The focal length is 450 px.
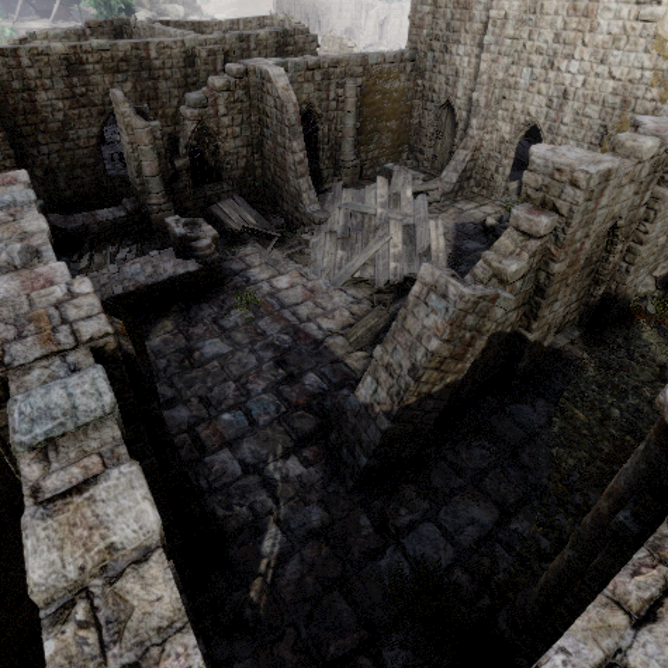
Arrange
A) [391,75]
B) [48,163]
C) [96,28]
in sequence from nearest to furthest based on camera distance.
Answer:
[48,163], [391,75], [96,28]

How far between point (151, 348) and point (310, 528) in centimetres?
710

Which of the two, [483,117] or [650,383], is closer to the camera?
[650,383]

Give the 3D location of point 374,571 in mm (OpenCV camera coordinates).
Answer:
(714, 4236, 8665)

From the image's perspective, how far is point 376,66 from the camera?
21.0 m

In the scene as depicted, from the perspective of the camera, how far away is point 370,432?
970 cm

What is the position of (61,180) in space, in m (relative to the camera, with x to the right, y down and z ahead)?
(-12.11, -6.82, 18.85)

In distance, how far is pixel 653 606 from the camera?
292 centimetres

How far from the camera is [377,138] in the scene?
77.2 feet

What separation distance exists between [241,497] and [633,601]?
26.2ft

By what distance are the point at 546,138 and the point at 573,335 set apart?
9.92 meters

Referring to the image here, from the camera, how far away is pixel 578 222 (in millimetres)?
9402

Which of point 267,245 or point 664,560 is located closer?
point 664,560

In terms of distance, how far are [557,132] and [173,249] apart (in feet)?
53.6

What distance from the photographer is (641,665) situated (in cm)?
270

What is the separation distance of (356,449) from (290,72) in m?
16.5

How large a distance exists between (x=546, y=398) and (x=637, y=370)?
3128mm

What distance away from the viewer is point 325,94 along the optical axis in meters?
20.2

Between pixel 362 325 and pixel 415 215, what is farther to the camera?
pixel 415 215

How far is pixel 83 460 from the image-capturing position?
3.42 metres

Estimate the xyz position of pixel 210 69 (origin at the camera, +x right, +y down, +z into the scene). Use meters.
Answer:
(-5.85, -12.52, 19.86)

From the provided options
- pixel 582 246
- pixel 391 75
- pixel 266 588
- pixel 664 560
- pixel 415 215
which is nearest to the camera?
pixel 664 560

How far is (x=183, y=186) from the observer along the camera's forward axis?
18.6 metres
